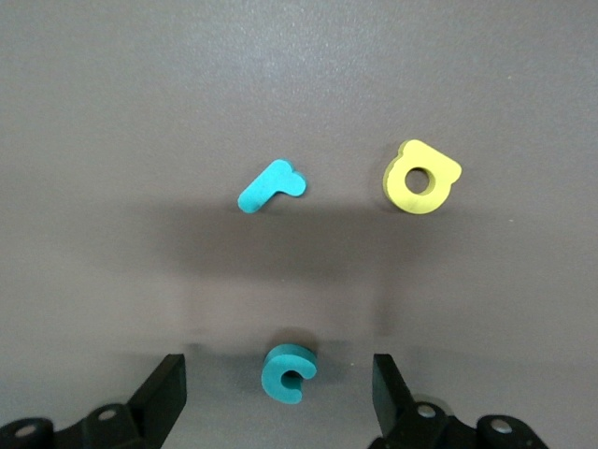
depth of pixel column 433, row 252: 0.15 metres
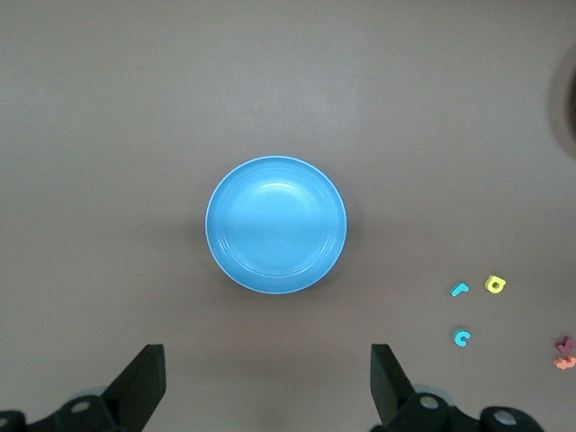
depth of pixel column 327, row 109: 0.49 metres
